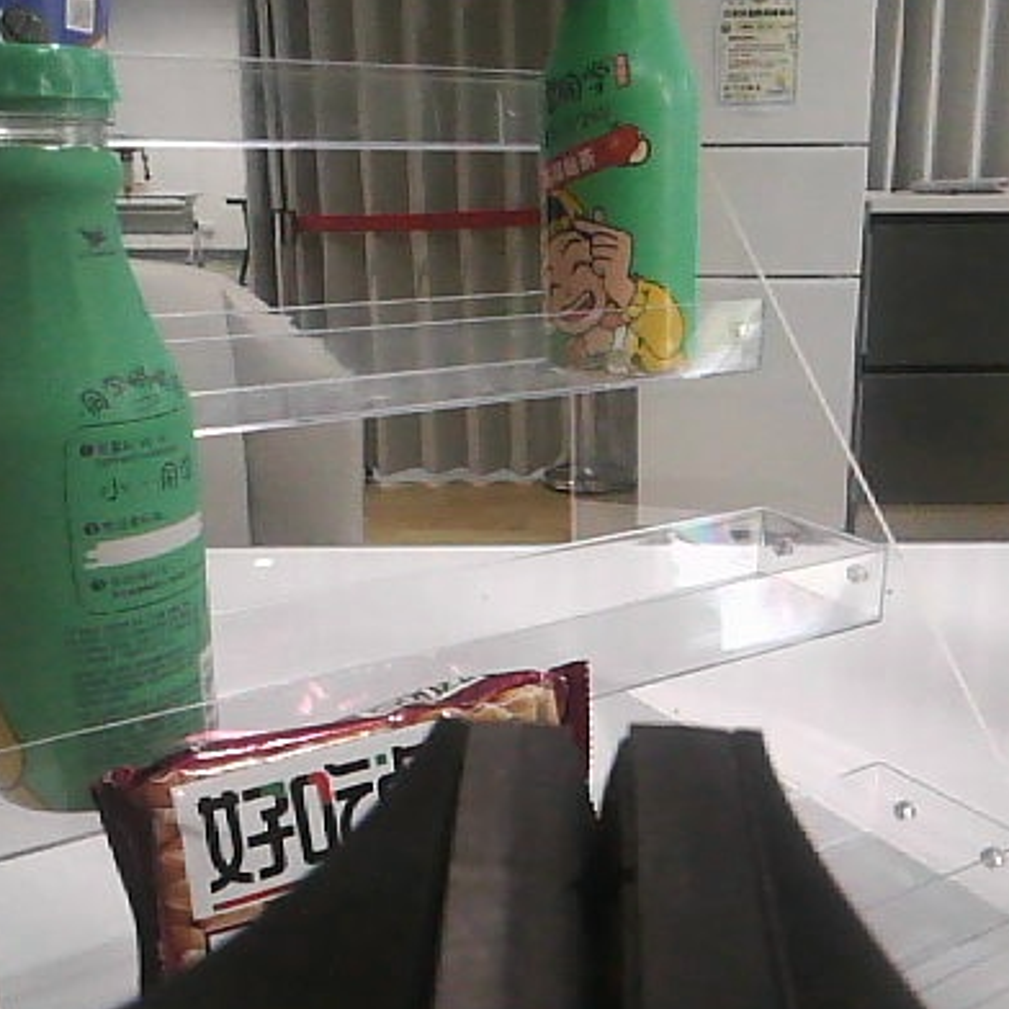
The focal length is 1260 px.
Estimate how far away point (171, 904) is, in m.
0.32
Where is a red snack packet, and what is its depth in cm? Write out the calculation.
Pixel: (217, 827)
Endpoints: (124, 883), (518, 670)
Size in the image = √((518 − 124)² + (883 − 670)²) = 448 px
Physical size ≈ 12.7 cm
Distance from the camera = focal length × physical size ÷ size in the image = 1260 × 12.7 ÷ 448 = 35.7 cm
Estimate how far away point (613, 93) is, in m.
0.49
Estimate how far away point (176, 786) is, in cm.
32.2
